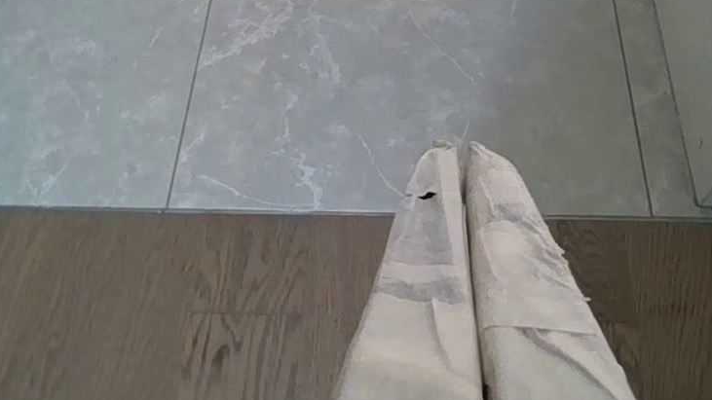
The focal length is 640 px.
Q1. How far is point (592,207) from me, looking through this camera, in inches? Just the number.
A1. 31

Q2. If I drew a straight line from point (65,290) to point (592,207), how long would it be, in inches? Just the number.
A2. 26

Q3. what is distance of point (70,131) to the camera
Measure in inches. Just the number.
A3. 34

Q4. Camera-to-point (65,290) range, in inches? Just the number.
A4. 30

Q5. What's the depth of point (88,61) in this frame, in inches? Just the number.
A5. 37

Q6. Determine the distance from point (614,141) to point (70,131). Measure in inches. Just the number.
A6. 29

Q7. Find the depth of point (175,191). Measure in inches. Just the number.
A7. 32

Q8. Depth estimate for point (614,141), please. Measure in inches. Just the number.
A8. 33

